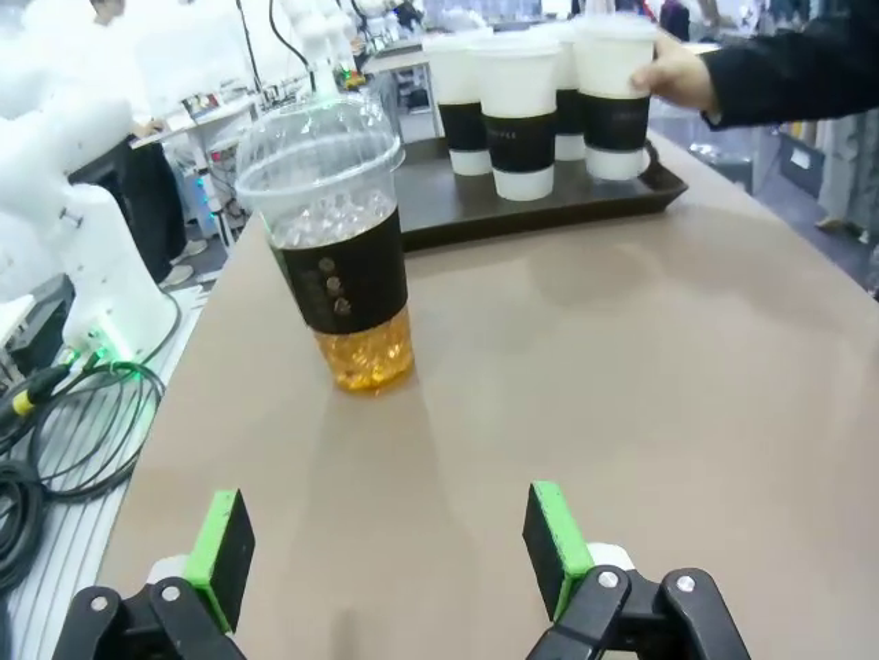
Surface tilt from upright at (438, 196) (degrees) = 90 deg
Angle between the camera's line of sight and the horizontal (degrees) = 36 deg
